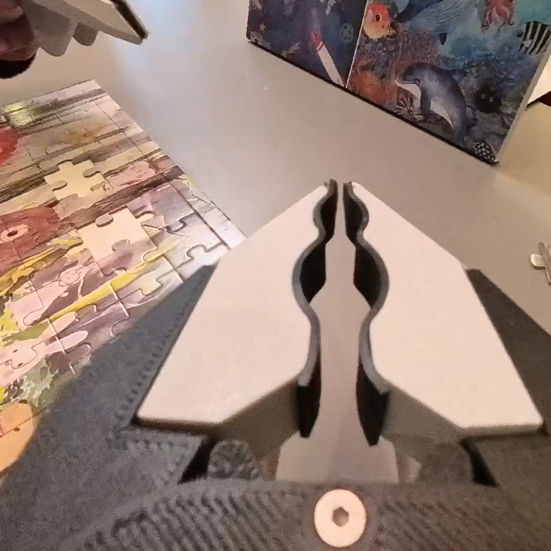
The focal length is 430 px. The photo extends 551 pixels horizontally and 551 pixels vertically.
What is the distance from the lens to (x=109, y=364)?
8.1 centimetres

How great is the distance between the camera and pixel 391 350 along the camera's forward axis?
76mm

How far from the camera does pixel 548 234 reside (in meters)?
0.240

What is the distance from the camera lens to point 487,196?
0.265 m

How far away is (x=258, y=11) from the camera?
1.339ft

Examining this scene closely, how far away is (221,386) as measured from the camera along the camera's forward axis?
74 mm

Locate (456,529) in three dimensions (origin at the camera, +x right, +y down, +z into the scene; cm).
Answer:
(2.2, 2.9, 5.0)

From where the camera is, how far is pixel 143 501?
59 millimetres

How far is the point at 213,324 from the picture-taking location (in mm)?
85

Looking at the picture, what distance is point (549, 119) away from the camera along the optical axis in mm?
311
